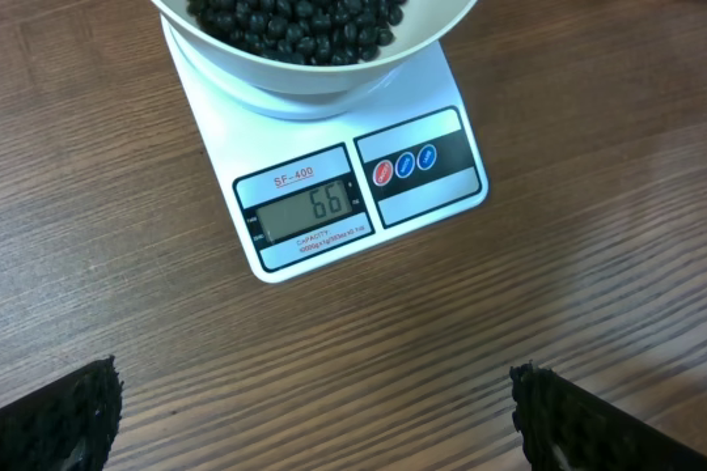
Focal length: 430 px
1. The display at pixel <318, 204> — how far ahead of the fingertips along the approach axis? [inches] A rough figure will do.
6 in
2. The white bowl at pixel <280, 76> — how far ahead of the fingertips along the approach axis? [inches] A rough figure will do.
4 in
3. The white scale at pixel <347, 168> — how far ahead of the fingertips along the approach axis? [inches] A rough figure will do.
6 in
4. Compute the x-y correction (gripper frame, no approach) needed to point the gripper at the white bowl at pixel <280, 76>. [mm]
left by 18 mm / up by 55 mm
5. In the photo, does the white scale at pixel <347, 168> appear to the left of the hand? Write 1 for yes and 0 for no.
0
